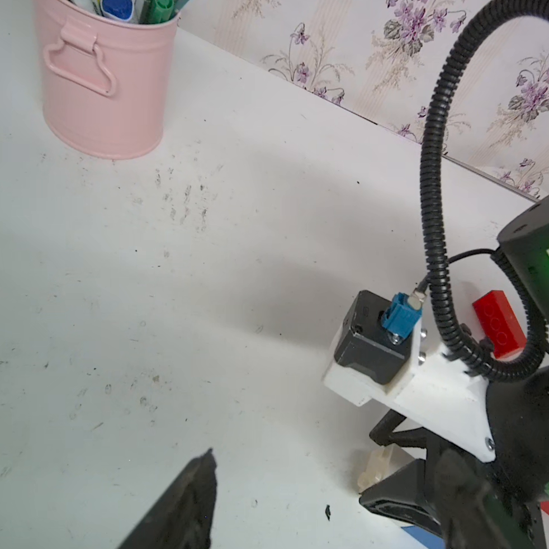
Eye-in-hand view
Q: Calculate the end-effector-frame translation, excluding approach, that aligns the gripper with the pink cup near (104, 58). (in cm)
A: 15 cm left, 9 cm up
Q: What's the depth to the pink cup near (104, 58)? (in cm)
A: Roughly 25 cm
